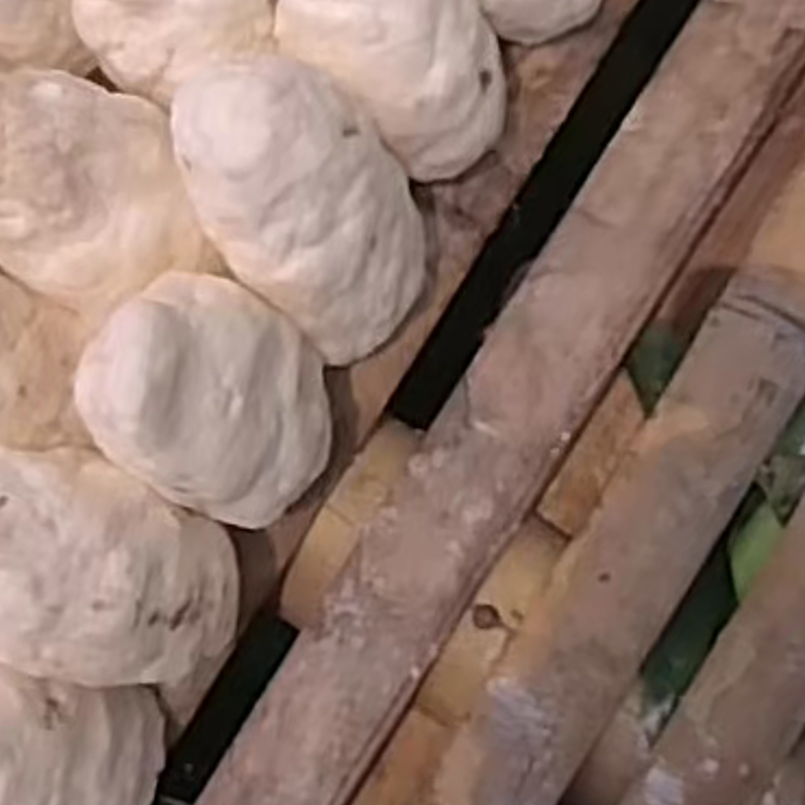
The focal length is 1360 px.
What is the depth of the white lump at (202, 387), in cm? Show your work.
Edge pixels: (105, 319), (318, 479)
True span ~ 8.2 cm
Span in the image = sqrt((318 - 105)**2 + (479 - 319)**2) = 266 px
Depth = focal length * true span / span in the image = 1360 * 8.2 / 266 = 41.9 cm
